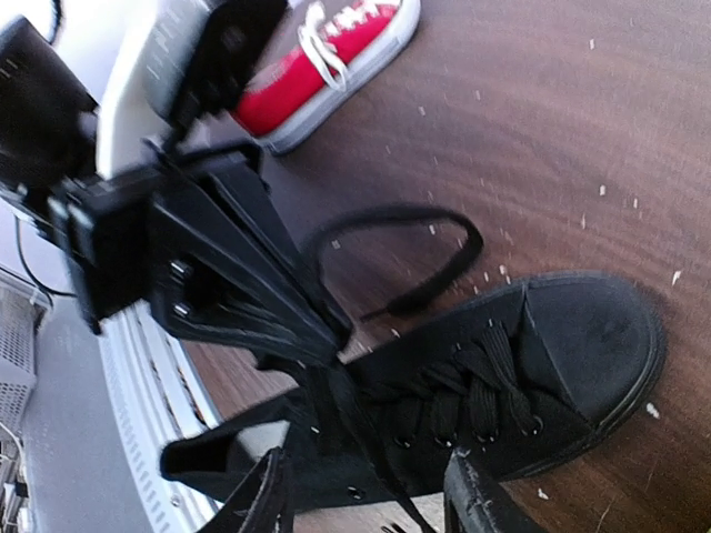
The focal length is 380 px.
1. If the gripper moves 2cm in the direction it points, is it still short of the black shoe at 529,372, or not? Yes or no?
yes
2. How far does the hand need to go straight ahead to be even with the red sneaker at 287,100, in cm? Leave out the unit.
29.4
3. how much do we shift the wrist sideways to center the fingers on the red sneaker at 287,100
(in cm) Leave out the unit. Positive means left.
7.1
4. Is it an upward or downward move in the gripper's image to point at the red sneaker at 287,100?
up
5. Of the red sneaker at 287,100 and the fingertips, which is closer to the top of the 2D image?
the red sneaker at 287,100
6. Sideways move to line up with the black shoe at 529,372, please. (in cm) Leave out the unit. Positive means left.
-6.2
